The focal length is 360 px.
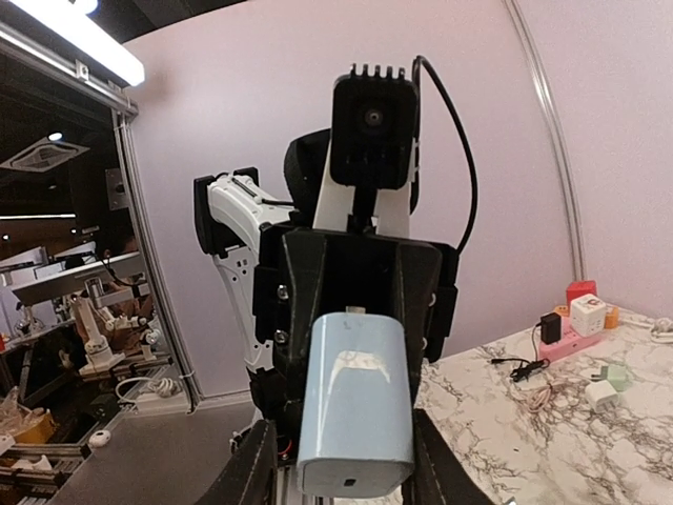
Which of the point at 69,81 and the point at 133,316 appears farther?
the point at 133,316

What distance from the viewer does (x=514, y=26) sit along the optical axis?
0.765m

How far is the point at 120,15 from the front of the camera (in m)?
1.886

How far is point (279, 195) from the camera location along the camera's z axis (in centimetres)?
77.0

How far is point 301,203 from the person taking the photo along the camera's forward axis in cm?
26.7

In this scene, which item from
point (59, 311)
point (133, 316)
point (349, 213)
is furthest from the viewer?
point (59, 311)

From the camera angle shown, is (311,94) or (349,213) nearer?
(349,213)

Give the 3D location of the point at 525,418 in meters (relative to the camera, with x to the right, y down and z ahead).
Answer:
(0.296, 0.251, 0.449)

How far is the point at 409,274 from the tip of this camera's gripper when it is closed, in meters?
0.069

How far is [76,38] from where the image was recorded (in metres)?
0.425

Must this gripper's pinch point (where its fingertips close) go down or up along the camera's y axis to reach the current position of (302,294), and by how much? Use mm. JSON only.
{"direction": "up", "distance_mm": 37}

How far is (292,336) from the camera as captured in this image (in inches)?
4.17

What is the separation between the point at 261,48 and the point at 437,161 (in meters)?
0.480

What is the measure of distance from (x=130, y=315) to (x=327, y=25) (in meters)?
1.173

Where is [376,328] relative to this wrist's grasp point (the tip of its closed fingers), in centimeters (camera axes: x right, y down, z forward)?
(1.2, -3.1, 0.1)

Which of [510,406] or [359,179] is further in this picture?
[510,406]

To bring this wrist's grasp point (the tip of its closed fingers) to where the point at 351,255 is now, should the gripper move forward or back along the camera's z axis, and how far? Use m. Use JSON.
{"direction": "forward", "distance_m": 0.071}

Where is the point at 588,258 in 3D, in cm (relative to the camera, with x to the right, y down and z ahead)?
(67.9, 2.1, 77.9)

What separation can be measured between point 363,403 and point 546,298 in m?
0.948

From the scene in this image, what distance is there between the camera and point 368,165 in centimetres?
15.7

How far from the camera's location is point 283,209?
376 millimetres

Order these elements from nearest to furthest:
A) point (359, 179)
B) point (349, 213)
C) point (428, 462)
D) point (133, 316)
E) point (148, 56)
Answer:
point (428, 462)
point (359, 179)
point (349, 213)
point (148, 56)
point (133, 316)

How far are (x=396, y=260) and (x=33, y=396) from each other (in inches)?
139.92

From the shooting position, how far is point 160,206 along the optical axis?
0.756 m

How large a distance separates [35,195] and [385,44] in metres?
4.515

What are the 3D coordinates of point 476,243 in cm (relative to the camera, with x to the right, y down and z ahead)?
(35.1, -1.5, 80.7)
